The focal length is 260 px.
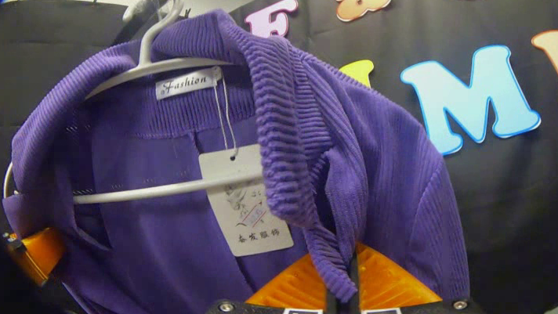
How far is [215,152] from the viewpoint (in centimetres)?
16.2

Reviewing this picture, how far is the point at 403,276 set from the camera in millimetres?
92

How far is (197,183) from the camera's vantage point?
0.156 meters

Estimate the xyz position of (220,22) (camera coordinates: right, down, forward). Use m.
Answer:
(-0.039, -0.086, 0.125)

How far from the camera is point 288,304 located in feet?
0.278

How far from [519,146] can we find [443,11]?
519 millimetres

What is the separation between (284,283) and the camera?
10.1 centimetres

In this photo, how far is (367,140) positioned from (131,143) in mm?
163

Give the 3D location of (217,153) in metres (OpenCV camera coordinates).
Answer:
(-0.041, -0.001, 0.162)

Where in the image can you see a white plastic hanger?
[154, 66]

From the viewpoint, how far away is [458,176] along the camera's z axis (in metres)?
0.481

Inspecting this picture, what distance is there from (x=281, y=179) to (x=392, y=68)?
66.8cm

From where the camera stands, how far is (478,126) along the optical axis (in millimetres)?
457

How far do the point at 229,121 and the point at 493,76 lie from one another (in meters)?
0.656

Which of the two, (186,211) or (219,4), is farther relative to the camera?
(219,4)

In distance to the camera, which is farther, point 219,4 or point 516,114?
point 219,4

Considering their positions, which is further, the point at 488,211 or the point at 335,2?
the point at 335,2

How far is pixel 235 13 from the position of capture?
1068 mm
